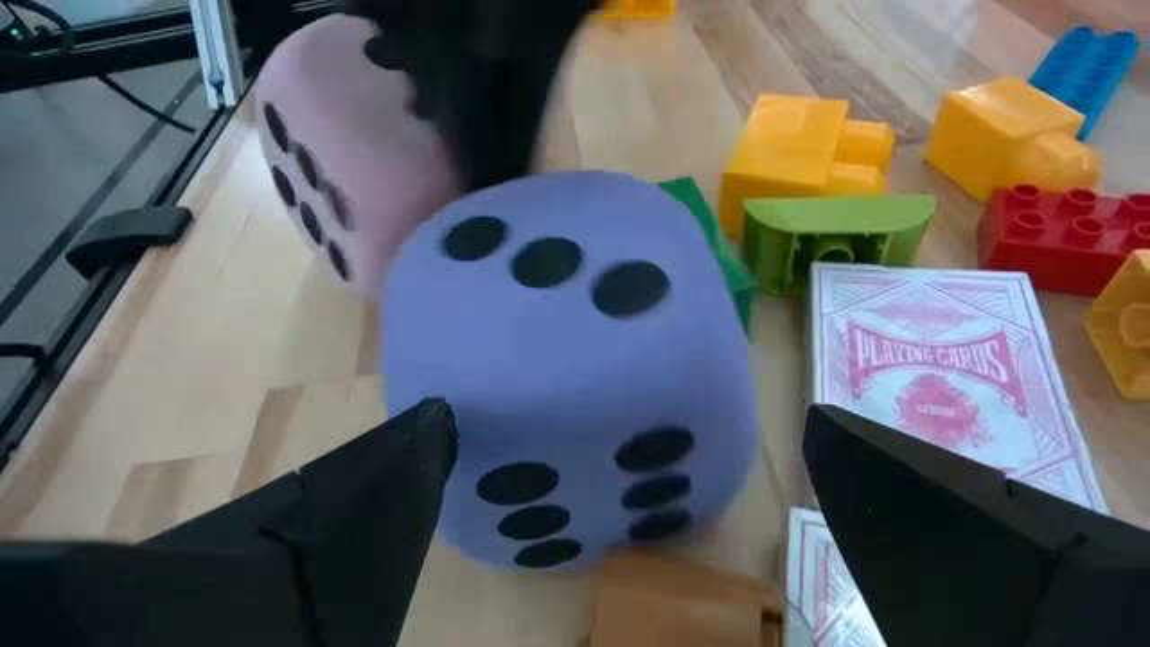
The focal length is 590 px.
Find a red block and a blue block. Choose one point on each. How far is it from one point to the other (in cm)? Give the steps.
Red block: pixel (1055, 234), depth ≈ 19.6 cm
Blue block: pixel (1084, 69), depth ≈ 27.0 cm
Gap across the image ≈ 11.5 cm
Depth gap = 27.0 - 19.6 = 7.4 cm
Straight-line distance = √(gap across the image² + depth gap²) = √(11.5² + 7.4²) = 13.7 cm
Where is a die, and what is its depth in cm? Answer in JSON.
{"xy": [561, 320], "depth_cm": 11.8}
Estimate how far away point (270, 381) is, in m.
0.23
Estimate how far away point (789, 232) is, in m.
0.20
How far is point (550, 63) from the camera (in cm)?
16.0
